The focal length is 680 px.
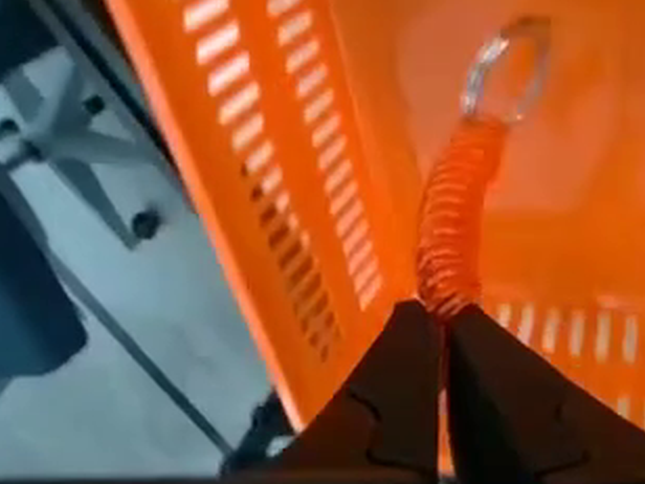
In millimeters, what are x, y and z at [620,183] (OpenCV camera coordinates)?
(75, -15, 164)

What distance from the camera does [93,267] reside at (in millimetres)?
1599

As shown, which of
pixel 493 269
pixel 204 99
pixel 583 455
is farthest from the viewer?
pixel 493 269

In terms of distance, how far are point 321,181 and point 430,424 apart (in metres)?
0.118

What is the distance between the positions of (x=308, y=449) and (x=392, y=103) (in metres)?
0.130

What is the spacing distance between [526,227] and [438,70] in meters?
0.051

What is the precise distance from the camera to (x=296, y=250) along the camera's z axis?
0.176 metres

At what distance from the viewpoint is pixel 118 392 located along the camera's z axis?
1.922 m

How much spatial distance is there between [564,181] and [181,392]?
172.3cm

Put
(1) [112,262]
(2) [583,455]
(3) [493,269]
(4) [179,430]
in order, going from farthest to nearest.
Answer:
(4) [179,430] > (1) [112,262] > (3) [493,269] > (2) [583,455]

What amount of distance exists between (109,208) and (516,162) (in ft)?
4.463

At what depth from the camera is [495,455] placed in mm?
74

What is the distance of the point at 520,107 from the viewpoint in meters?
0.163

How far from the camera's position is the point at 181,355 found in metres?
1.677

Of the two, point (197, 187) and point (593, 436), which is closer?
point (593, 436)

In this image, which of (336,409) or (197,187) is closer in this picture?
(336,409)

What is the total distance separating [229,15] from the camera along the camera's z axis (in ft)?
0.479

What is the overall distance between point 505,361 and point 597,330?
0.117 metres

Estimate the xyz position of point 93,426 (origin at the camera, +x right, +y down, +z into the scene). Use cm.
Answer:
(-68.2, 55.1, 212.1)

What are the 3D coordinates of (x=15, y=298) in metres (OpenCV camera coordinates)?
(-0.399, 0.073, 0.928)

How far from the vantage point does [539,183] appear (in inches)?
6.87

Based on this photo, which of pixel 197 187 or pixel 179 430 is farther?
pixel 179 430

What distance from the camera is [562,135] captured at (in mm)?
163
